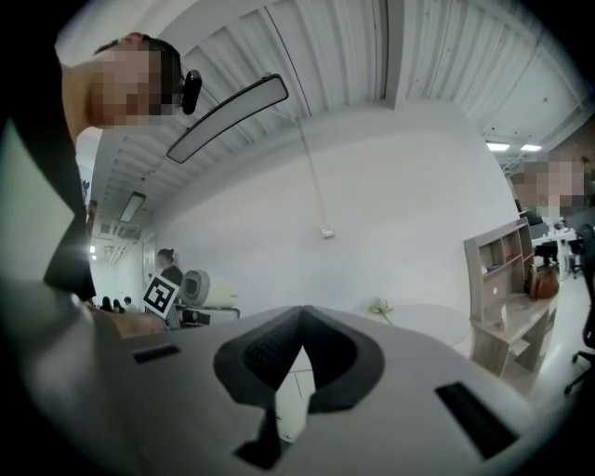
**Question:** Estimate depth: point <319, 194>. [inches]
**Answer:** 42.8 in.

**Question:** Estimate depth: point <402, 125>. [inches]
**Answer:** 37.2 in.

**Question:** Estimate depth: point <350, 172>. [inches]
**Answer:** 40.9 in.

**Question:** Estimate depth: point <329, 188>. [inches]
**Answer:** 42.1 in.

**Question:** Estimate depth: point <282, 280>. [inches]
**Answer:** 42.3 in.

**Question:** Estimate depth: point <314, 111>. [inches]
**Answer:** 47.2 in.

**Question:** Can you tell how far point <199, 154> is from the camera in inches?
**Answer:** 55.1 in.

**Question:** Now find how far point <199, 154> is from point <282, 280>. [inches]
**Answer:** 71.4 in.

